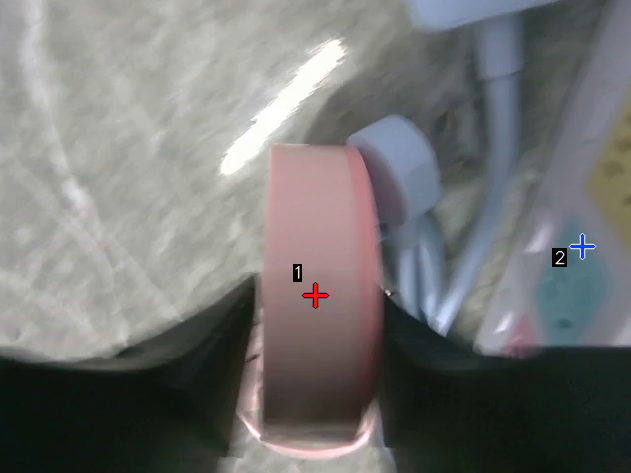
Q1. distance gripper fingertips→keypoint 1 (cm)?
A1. 4.7 cm

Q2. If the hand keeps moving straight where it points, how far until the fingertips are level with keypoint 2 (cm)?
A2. 1.6 cm

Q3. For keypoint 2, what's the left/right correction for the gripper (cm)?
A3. Right: 11.1 cm

